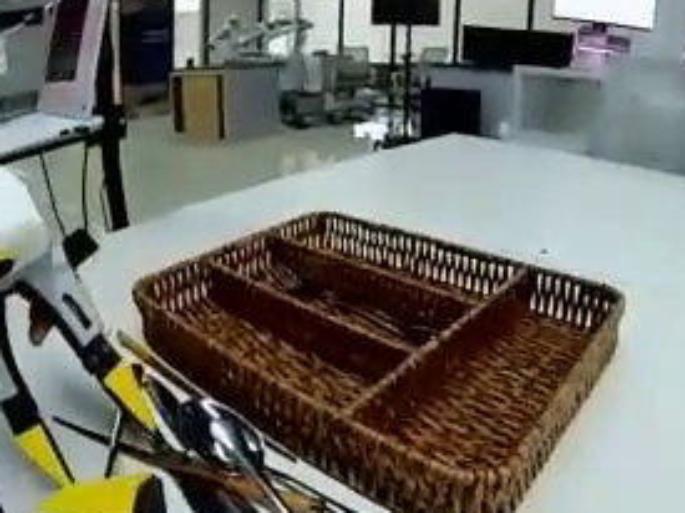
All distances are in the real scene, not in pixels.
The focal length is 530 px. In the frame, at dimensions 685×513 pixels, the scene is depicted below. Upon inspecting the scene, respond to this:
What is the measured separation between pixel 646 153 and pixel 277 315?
1.025 m

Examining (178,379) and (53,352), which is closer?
(178,379)

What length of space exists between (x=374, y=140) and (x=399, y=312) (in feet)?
15.092

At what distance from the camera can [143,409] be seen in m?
0.319

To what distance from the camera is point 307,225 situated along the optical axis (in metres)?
0.582

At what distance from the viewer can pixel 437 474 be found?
0.239 metres

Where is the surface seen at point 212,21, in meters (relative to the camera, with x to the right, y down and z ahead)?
(-1.657, -2.770, 5.761)

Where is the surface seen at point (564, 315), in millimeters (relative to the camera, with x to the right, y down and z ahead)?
(192, 52, 428)

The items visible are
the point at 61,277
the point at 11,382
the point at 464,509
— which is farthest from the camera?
the point at 61,277

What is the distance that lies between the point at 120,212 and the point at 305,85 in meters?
5.000

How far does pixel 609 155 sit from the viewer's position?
114.1cm

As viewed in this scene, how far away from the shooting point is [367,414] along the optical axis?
299 mm

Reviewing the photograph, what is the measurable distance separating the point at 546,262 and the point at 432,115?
173.00 inches

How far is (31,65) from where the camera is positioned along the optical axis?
17.509 feet

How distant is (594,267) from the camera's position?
54.8 cm

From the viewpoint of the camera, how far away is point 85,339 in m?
0.302

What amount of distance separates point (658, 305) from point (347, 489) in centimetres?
36.9

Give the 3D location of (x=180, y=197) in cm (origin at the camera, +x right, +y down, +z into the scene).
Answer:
(-118.0, -41.2, 367.0)

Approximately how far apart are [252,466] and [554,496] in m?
0.181

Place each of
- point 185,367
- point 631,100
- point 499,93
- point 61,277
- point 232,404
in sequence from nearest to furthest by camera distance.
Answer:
point 61,277
point 232,404
point 185,367
point 631,100
point 499,93

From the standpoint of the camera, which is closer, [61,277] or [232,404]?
[61,277]

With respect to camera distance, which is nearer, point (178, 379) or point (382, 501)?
point (382, 501)

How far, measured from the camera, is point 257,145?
5.028 m
